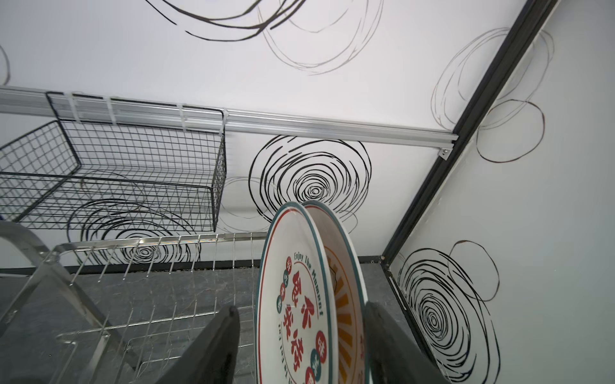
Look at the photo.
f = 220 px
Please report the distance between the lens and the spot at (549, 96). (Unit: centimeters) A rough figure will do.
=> 36 centimeters
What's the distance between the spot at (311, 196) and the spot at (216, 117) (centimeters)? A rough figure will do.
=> 30 centimeters
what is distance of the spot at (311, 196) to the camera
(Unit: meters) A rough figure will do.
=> 0.58 meters
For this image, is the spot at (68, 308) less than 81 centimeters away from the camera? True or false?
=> true
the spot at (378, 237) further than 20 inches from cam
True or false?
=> true
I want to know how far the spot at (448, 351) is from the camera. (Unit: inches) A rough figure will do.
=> 21 inches
